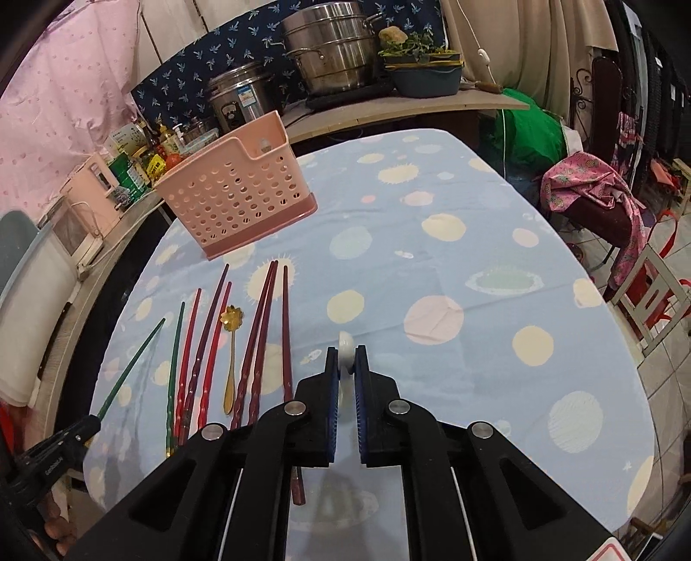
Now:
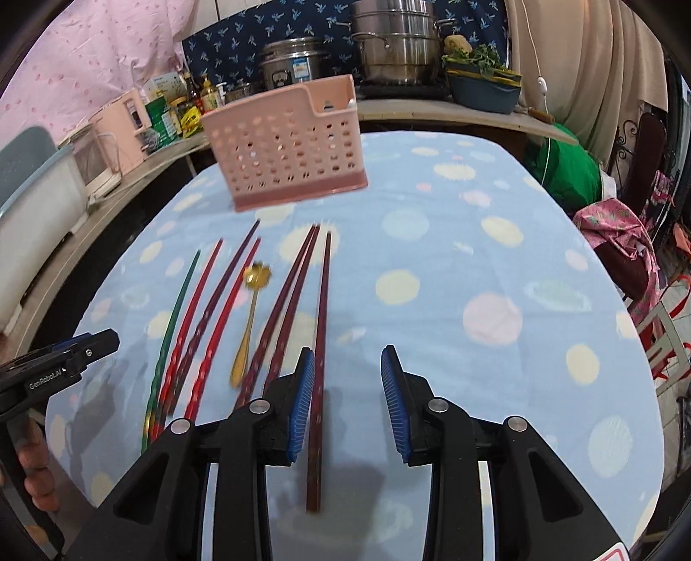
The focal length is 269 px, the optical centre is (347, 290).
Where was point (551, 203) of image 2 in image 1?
[499, 181]
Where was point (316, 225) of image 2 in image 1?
[275, 260]
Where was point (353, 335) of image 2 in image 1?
[312, 357]
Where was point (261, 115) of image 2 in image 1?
[205, 172]
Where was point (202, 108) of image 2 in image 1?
[164, 153]
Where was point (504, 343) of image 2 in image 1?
[445, 340]
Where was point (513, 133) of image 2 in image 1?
[462, 112]
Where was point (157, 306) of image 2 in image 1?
[158, 358]
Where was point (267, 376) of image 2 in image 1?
[251, 401]
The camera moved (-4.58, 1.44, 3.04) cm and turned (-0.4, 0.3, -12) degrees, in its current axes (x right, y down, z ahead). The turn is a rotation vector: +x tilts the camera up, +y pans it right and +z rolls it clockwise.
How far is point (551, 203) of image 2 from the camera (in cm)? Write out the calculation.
Same point in image 1: (499, 181)
Lens distortion: too large to triangulate
Depth: about 27.4 cm
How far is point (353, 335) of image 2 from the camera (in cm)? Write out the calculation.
Same point in image 1: (312, 357)
Lens distortion: small
Without the rotation = (312, 357) rotated by (0.4, -0.3, 12) degrees = (298, 346)
Shift in x = 298 - 353 = -55 px
Pixels from centre = 298 - 347 = -49 px
Depth = (focal length * move right - pixels from centre * move ahead) / shift = (269 * (-4.58) - (-49) * 3.04) / (-55) = (-1232.02 - (-148.96)) / (-55) = -1083.06 / (-55) = 19.7 cm
